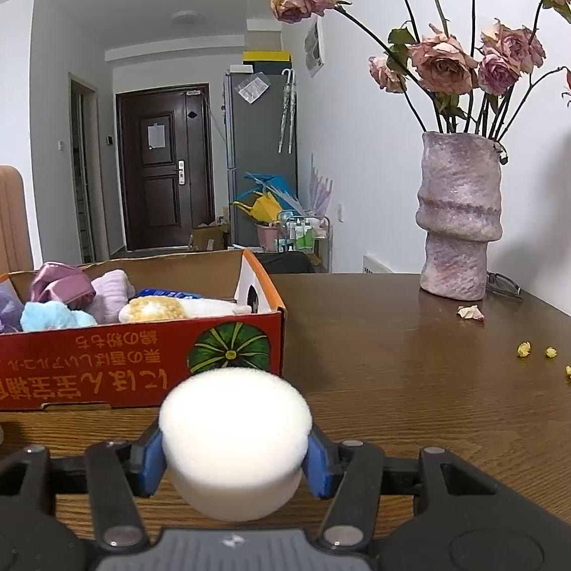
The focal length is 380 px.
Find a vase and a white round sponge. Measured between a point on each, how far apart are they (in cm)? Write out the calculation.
Vase: at (460, 194), depth: about 41.0 cm
White round sponge: at (235, 429), depth: about 11.9 cm
Offset across the image: about 37.1 cm
Depth offset = 41.0 - 11.9 = 29.1 cm
Straight-line distance = sqrt(offset across the image^2 + depth offset^2) = sqrt(37.1^2 + 29.1^2) = 47.2 cm
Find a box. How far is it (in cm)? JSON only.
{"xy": [120, 365], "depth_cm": 25.8}
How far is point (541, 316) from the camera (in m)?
0.415
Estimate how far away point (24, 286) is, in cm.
44.3
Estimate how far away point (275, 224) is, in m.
2.340
